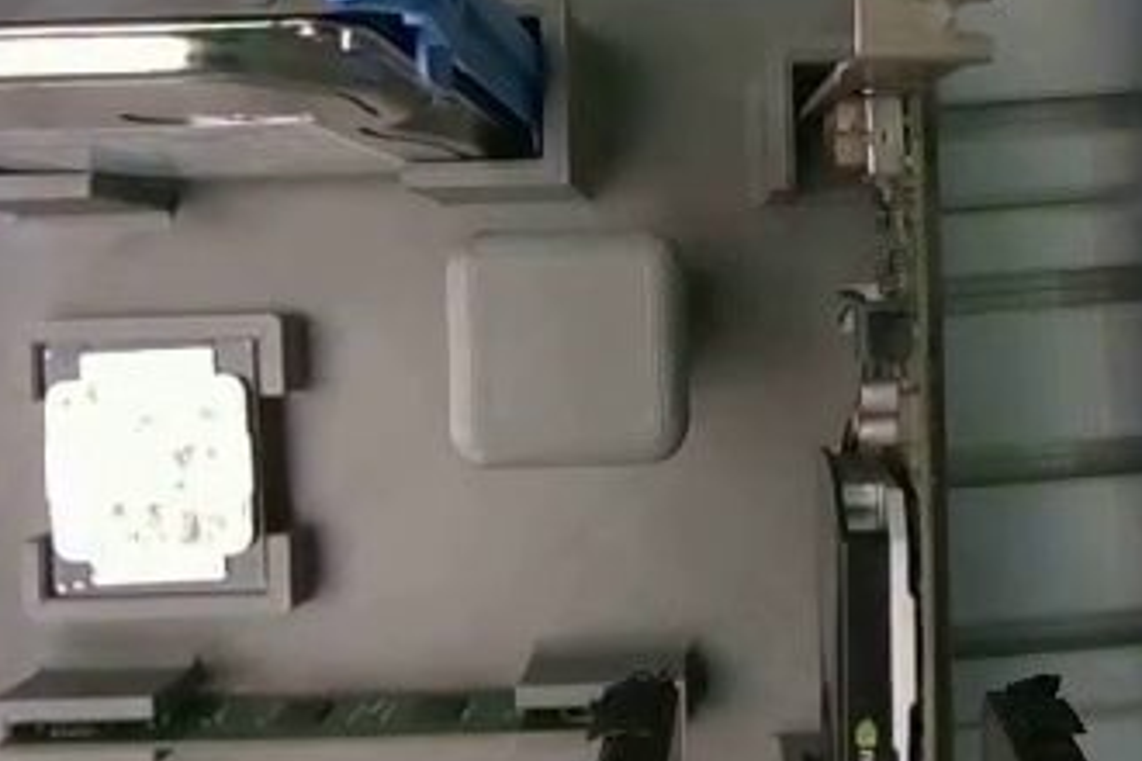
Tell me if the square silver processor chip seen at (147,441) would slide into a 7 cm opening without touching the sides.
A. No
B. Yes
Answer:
B. Yes
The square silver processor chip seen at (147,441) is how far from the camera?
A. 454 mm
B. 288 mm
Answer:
B. 288 mm
